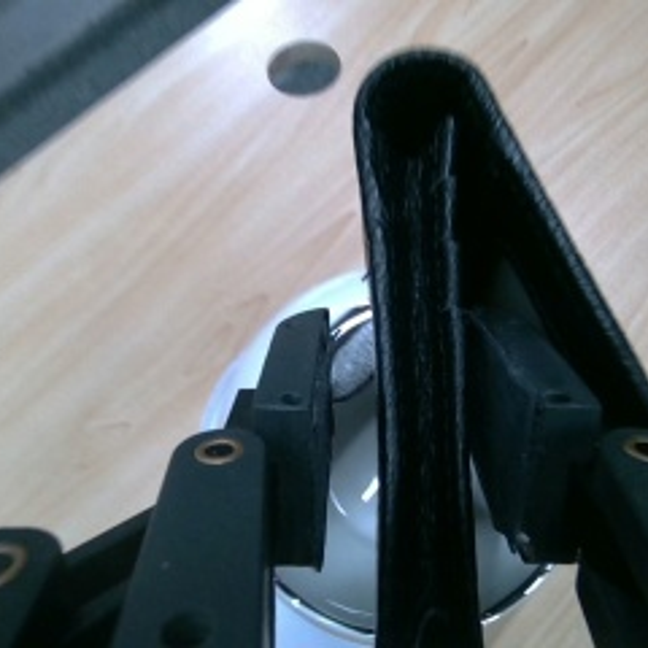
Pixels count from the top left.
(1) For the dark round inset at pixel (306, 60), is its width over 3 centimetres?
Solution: Yes.
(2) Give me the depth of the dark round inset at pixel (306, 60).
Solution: Approx. 39.0 centimetres.
